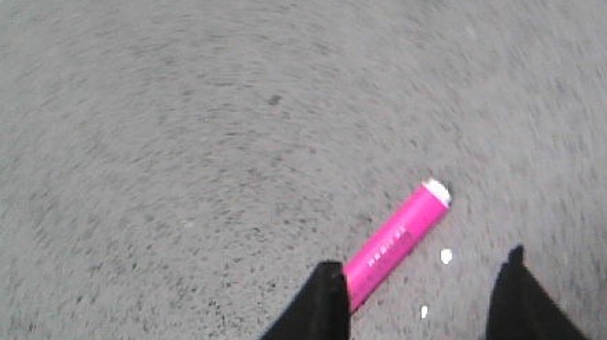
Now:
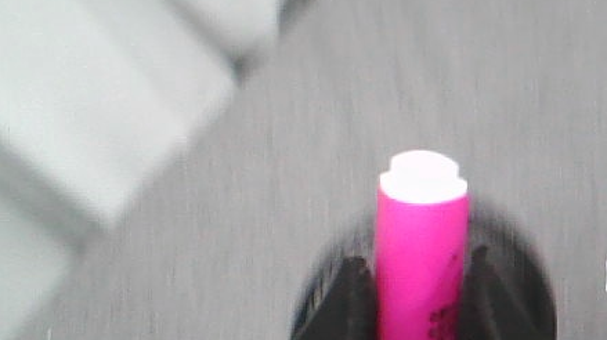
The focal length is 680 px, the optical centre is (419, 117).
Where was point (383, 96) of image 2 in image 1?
out of view
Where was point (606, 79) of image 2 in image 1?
out of view
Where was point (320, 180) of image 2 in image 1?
out of view
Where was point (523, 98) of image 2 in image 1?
out of view
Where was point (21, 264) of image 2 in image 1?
out of view
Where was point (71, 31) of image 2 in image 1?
out of view
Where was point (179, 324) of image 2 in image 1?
out of view
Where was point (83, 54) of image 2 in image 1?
out of view
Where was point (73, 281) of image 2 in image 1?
out of view
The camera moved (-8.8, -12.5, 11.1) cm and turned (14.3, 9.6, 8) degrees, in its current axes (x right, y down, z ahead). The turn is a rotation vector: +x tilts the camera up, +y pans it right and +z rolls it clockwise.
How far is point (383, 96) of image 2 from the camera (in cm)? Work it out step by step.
Same point in image 1: out of view, so can't triangulate
Estimated depth ≈ 42.8 cm
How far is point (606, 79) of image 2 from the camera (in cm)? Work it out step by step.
Same point in image 1: out of view, so can't triangulate
Estimated depth ≈ 38.8 cm
